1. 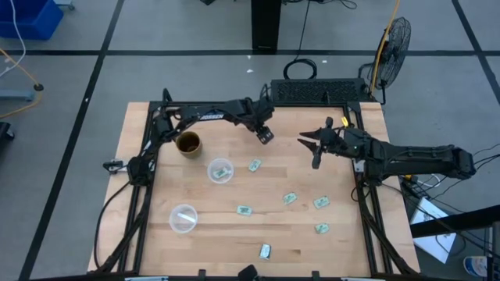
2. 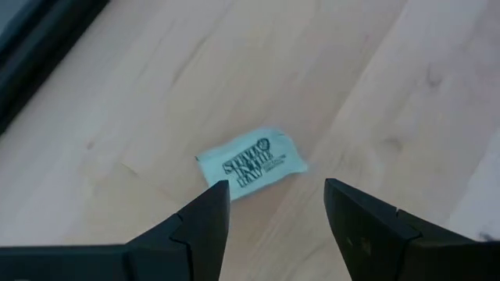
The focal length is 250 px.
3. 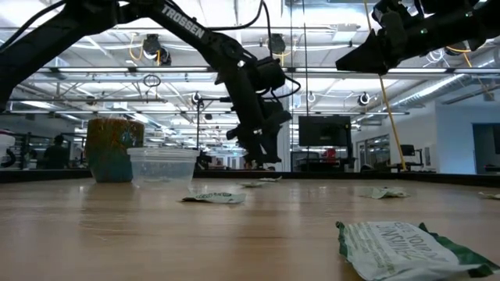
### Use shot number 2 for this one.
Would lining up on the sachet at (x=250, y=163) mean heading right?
no

